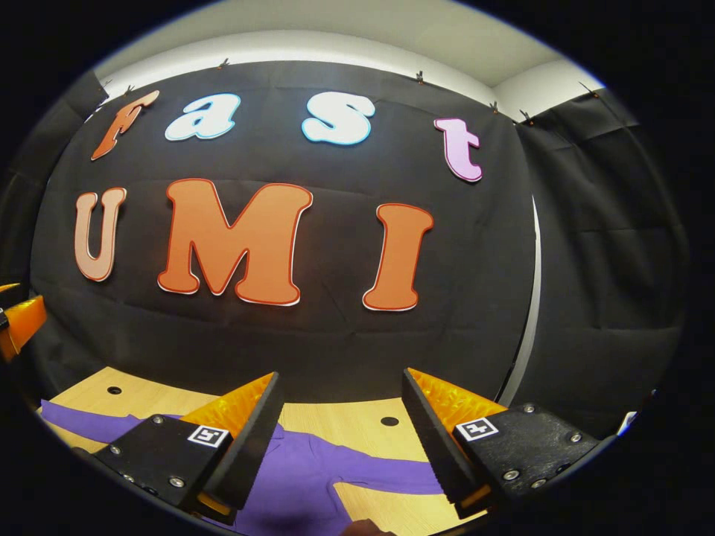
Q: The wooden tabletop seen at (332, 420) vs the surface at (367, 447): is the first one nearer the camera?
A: no
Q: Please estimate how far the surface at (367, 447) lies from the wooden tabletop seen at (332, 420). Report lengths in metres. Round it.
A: approx 0.15 metres
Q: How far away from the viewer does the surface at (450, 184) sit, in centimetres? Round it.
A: I'd estimate 62 centimetres.
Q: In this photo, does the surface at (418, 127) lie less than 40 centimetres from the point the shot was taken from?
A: no
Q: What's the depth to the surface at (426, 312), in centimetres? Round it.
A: Roughly 65 centimetres from the viewpoint.
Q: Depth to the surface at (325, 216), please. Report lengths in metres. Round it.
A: Maybe 0.52 metres.
